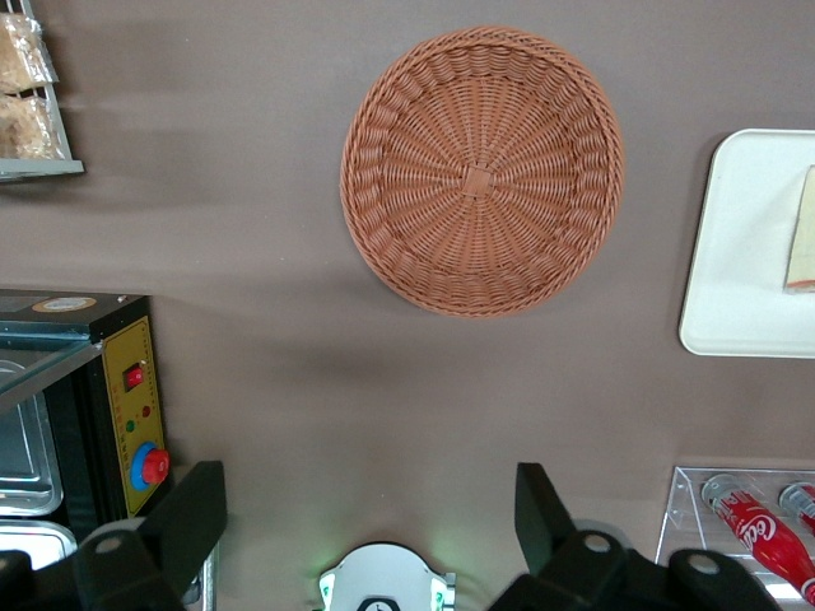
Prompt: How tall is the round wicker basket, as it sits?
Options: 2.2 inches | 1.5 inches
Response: 2.2 inches

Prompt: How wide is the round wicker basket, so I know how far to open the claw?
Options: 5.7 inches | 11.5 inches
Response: 11.5 inches

